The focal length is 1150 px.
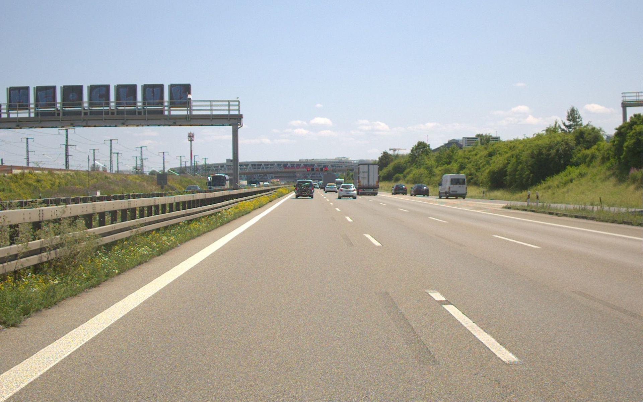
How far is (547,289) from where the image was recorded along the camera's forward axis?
1645 cm

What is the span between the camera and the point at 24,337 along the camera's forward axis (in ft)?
36.4

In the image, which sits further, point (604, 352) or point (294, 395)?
point (604, 352)

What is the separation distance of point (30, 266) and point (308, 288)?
426 cm

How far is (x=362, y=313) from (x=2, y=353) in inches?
182

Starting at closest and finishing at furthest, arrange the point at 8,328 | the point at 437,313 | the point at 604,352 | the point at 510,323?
the point at 604,352
the point at 8,328
the point at 510,323
the point at 437,313

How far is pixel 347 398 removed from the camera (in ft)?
26.3

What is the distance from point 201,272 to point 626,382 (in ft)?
36.1

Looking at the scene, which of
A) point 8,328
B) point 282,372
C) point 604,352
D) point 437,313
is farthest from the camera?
point 437,313

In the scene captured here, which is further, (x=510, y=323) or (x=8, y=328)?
(x=510, y=323)

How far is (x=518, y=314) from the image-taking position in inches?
526

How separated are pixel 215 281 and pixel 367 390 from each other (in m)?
9.26

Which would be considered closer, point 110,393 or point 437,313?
point 110,393

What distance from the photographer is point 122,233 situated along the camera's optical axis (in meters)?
21.0

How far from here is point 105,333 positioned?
11.4 m

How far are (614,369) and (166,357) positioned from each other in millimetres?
3798

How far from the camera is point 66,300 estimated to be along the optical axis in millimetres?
13879

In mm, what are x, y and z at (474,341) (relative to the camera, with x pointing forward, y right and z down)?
(11069, 1498, 1381)

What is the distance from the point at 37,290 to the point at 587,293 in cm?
746

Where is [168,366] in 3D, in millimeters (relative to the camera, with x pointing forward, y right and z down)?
(9600, -1258, 1409)

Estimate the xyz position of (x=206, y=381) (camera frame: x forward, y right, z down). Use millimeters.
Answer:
(8775, -866, 1403)

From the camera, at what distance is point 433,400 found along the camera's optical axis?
316 inches

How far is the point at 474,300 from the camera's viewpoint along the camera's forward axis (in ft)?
48.5
